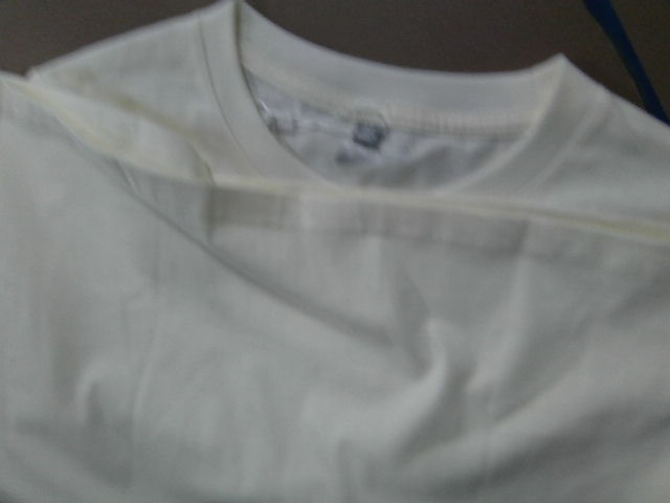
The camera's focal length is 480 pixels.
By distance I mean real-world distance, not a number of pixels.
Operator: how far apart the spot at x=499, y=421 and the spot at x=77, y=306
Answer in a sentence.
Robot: Going straight from the spot at x=499, y=421 to the spot at x=77, y=306 covers 25.1 cm.
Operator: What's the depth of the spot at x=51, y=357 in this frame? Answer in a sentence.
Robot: From the viewpoint of this photo, the spot at x=51, y=357 is 30.1 cm away.
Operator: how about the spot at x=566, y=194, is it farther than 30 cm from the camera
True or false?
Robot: false
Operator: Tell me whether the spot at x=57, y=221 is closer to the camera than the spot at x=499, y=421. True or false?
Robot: false
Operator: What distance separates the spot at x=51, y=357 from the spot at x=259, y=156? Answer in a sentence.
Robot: The spot at x=51, y=357 and the spot at x=259, y=156 are 18.2 cm apart.
